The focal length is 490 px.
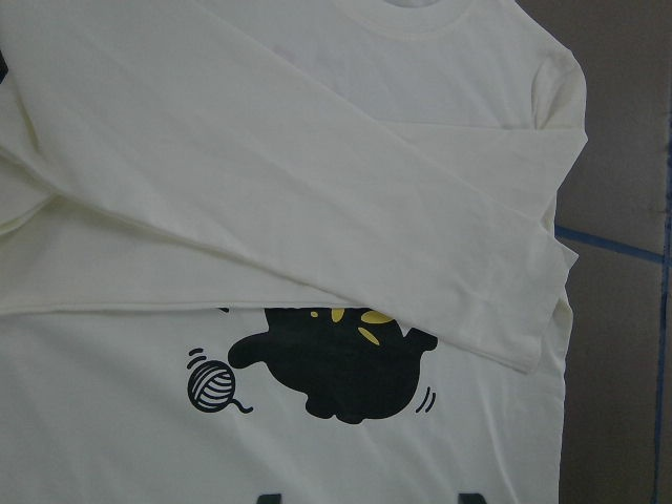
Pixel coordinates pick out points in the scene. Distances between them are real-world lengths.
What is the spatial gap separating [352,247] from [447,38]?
8.00 inches

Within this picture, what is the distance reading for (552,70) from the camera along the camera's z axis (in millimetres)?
472

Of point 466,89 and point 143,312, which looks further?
point 466,89

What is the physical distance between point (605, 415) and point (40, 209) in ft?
1.68

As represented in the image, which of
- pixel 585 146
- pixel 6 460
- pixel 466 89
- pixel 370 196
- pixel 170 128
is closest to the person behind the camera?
pixel 6 460

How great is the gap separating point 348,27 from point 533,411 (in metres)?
0.36

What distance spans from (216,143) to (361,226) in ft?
0.39

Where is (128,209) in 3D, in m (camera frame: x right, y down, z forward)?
(-0.123, -0.027, 0.290)

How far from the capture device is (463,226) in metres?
0.40

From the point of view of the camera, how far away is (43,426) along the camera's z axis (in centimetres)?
26.5

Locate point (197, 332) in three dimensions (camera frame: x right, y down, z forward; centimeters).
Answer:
(-8.7, 4.9, 30.6)

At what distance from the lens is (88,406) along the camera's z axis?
0.28 m

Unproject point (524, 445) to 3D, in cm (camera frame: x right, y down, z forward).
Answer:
(16.4, 16.7, 42.6)

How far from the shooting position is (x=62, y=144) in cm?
27.5

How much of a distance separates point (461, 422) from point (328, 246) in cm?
18.5

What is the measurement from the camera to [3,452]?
256 millimetres

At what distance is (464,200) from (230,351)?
0.731 feet

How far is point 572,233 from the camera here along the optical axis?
18.65 inches

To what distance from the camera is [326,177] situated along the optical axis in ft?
1.15

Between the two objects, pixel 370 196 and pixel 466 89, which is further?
pixel 466 89

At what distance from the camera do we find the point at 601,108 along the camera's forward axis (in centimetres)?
50.4

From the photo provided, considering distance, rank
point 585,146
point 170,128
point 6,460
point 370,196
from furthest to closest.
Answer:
1. point 585,146
2. point 370,196
3. point 170,128
4. point 6,460

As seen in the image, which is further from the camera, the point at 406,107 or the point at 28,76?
the point at 406,107
